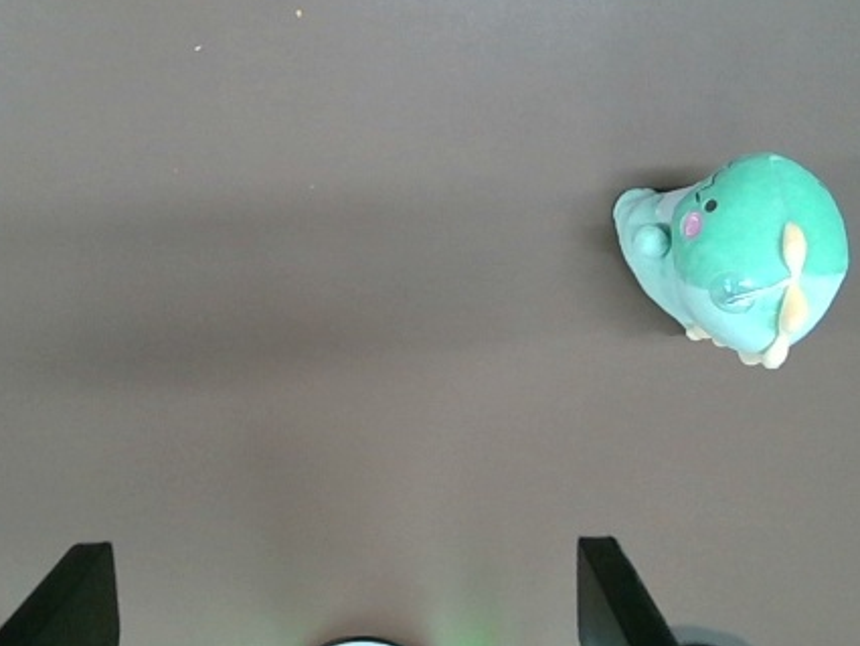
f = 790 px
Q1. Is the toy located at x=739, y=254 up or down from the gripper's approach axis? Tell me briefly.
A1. You'd move up.

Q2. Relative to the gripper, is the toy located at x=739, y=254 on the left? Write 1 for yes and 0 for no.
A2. 0

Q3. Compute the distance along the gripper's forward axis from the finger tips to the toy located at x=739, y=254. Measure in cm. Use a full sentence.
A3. The forward distance from the fingertips along the gripper's axis to the toy located at x=739, y=254 is 30.4 centimeters.

